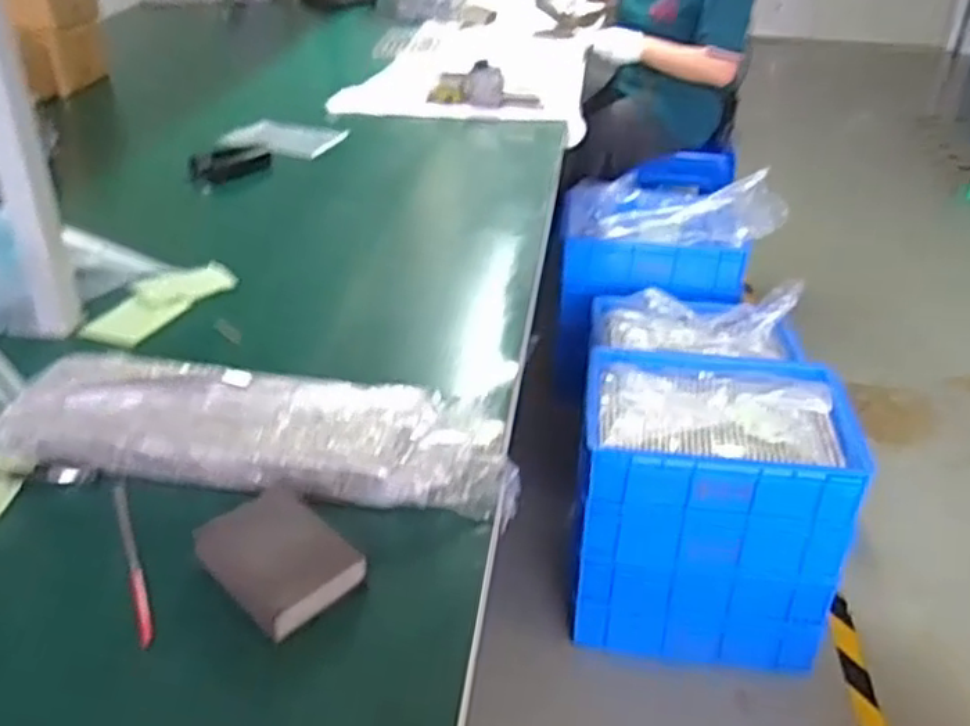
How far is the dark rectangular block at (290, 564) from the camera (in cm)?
58.0
